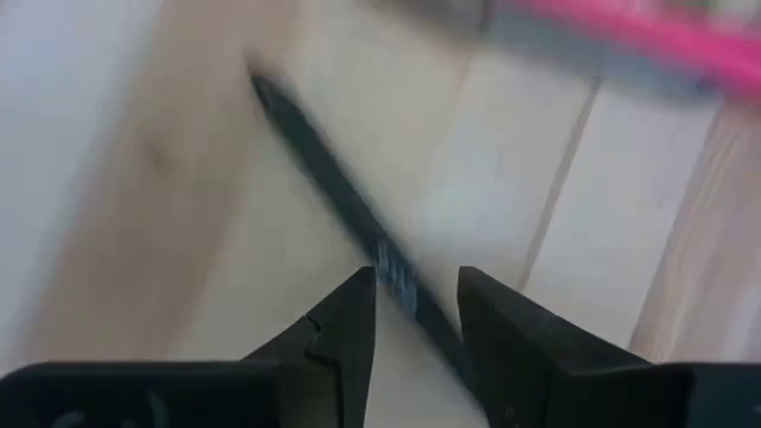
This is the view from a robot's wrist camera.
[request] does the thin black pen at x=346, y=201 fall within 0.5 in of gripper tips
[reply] no
